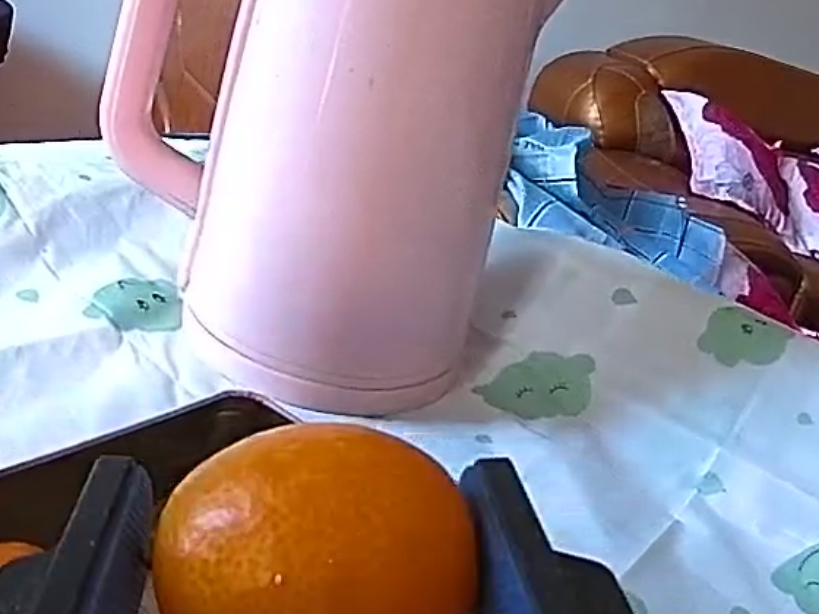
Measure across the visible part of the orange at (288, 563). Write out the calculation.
True size: about 3.8 cm
Edges: (151, 563), (476, 563)
Size in the image = 476 - 151 = 325 px
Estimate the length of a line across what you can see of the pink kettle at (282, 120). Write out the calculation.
True size: about 18.5 cm
Edges: (107, 75), (504, 177)
Size in the image = sqrt((504 - 107)^2 + (177 - 75)^2) = 410 px
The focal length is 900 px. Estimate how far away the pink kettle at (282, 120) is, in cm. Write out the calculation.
Distance from the camera = focal length * true size / size in the image = 900 * 18.5 / 410 = 40.6 cm
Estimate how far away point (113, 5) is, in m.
2.37
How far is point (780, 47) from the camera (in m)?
2.93
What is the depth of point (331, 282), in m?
0.38
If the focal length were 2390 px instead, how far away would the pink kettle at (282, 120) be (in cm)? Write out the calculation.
Distance from the camera = focal length * true size / size in the image = 2390 * 18.5 / 410 = 107.8 cm
